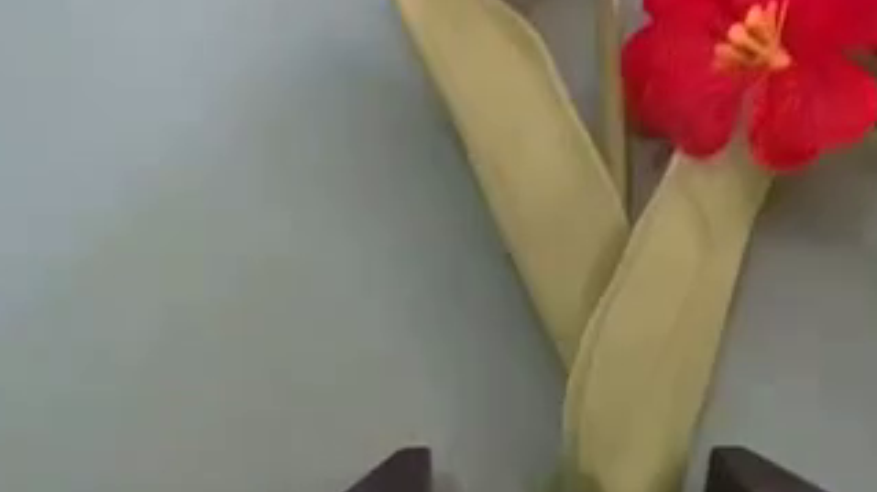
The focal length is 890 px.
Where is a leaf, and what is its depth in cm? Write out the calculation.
Position in the image: (551, 196)
Edge pixels: (455, 125), (560, 77)
Span in pixels = sqrt((560 - 455)**2 + (125 - 77)**2) = 115 px
Real span ~ 1.6 cm
Depth = focal length * real span / span in pixels = 890 * 1.6 / 115 = 12.4 cm
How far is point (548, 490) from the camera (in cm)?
10.9
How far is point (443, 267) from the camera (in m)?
0.127
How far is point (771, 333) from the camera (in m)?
0.118
